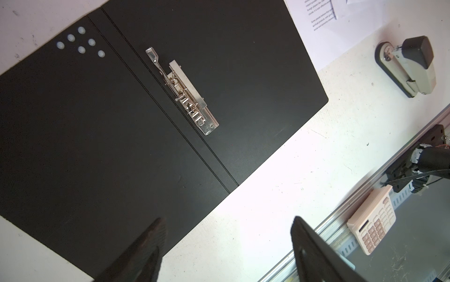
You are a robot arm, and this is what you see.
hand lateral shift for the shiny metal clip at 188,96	Left by 54 millimeters
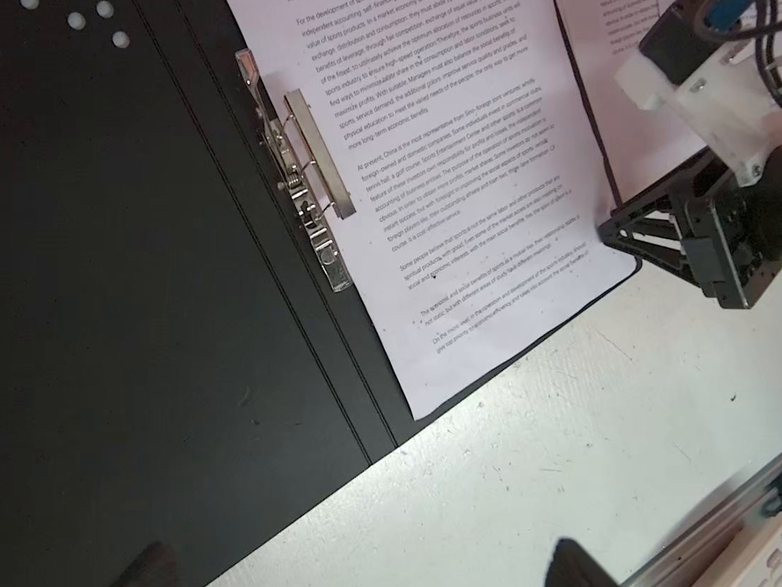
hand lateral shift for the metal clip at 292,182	Left by 32 millimeters
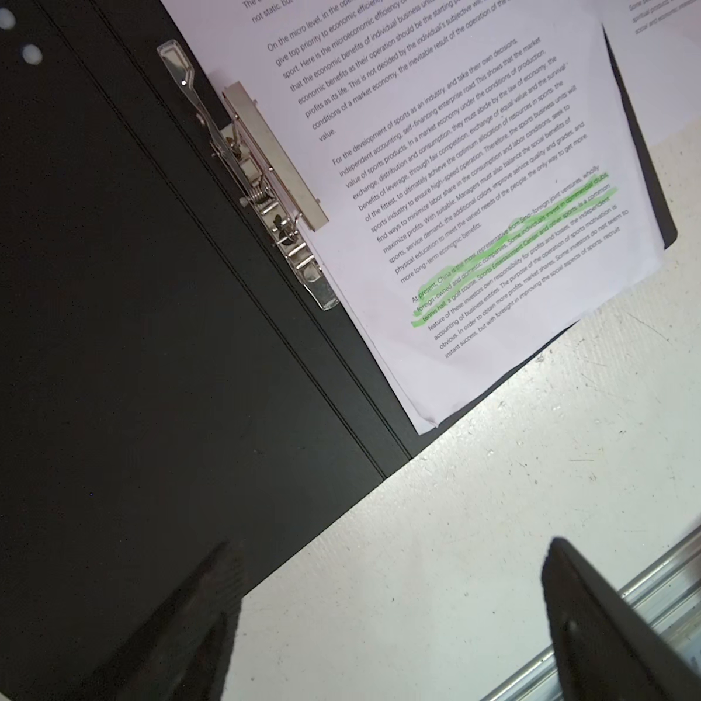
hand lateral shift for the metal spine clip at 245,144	Left by 67 millimeters
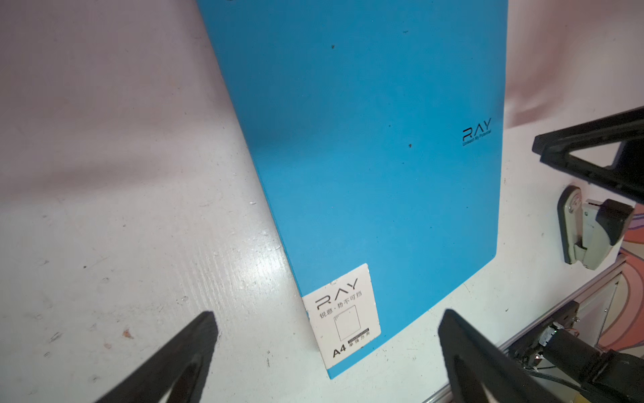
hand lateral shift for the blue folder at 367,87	Right by 31 millimeters
